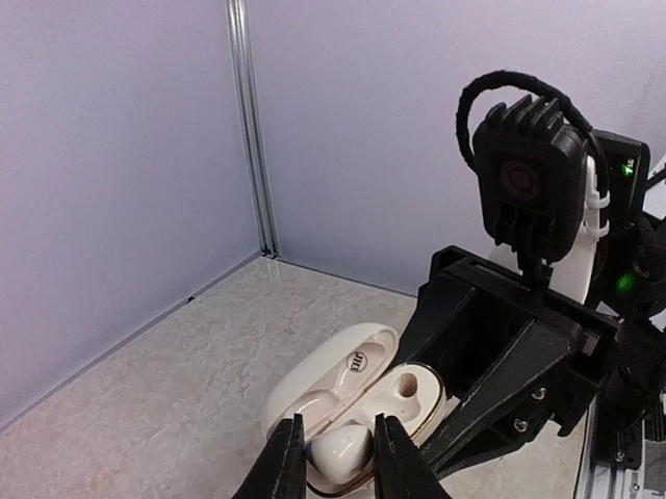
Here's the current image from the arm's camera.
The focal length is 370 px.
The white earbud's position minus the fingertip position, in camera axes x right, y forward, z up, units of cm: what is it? (0.0, -0.4, -0.5)
